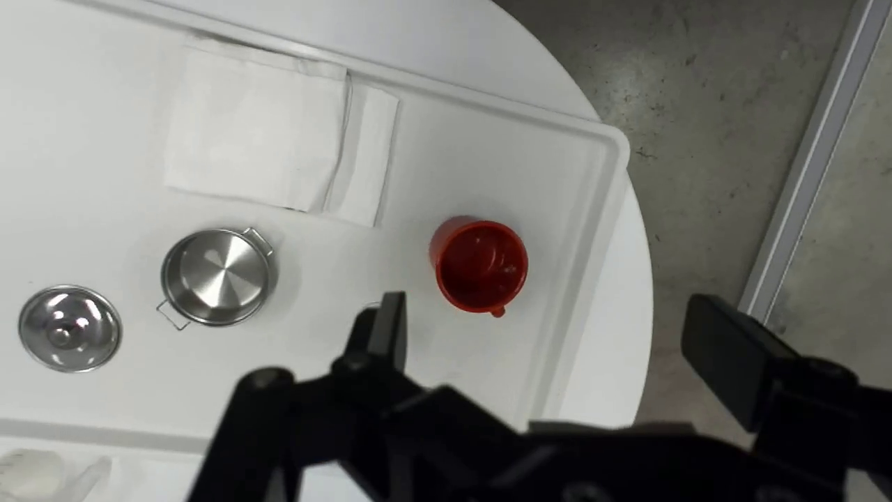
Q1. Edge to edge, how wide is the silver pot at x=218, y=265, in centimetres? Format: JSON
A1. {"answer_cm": 10.4}

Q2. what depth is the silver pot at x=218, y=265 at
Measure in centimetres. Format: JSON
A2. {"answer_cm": 51.6}

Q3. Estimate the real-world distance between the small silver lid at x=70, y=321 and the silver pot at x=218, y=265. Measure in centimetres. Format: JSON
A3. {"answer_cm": 15.5}

